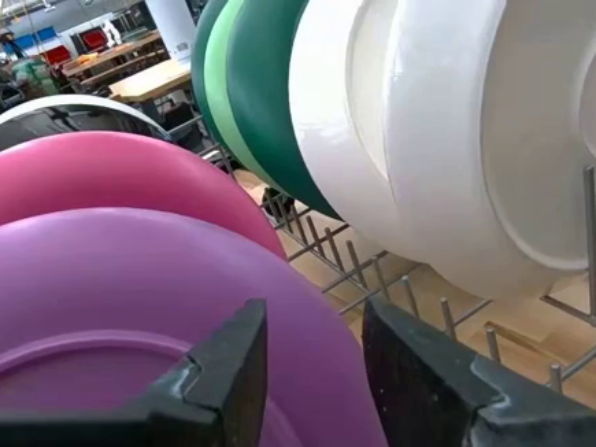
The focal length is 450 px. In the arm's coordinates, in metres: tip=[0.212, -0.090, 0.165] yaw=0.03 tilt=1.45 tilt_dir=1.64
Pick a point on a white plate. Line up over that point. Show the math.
White plate: at (515, 69)
Where the gripper would land: (362, 425)
Error right in the picture: about 0.094 m
Error up in the picture: about 0.095 m
Picture right, in the arm's axes = (cos(yaw), sin(yaw)) = (cos(0.03), sin(0.03)) = (1.000, 0.030)
Picture up, in the arm's axes = (-sin(yaw), cos(yaw)) = (-0.030, 1.000)
Move = error right * picture right + error up * picture up = 0.094 * (1.000, 0.030) + 0.095 * (-0.030, 1.000) = (0.091, 0.098) m
Target = tip + move = (0.212, -0.090) + (0.091, 0.098) = (0.303, 0.008) m
Length of the move = sqrt(0.091^2 + 0.098^2) = 0.134 m
Lined up to begin with (within 0.02 m)? 0.134 >= 0.02, so no
